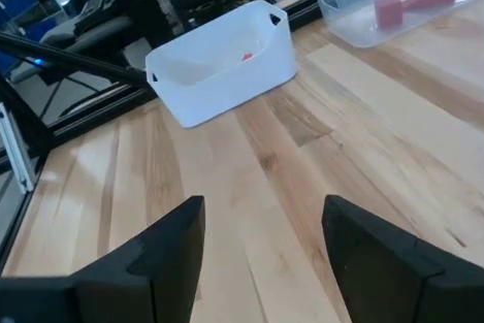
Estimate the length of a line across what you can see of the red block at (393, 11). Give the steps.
True size ≈ 3.6 cm
Edge pixels: (375, 13), (403, 10)
Size in pixels = √((403 − 375)² + (13 − 10)²) = 28 px
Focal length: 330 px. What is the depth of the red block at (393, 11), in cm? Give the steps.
Distance from the camera = focal length × true size ÷ size in pixels = 330 × 3.6 ÷ 28 = 42.4 cm
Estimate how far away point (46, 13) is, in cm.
508.4
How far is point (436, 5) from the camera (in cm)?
42.8
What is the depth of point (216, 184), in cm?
35.7
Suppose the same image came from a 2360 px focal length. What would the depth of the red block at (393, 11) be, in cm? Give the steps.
Distance from the camera = focal length × true size ÷ size in pixels = 2360 × 3.6 ÷ 28 = 303.4 cm
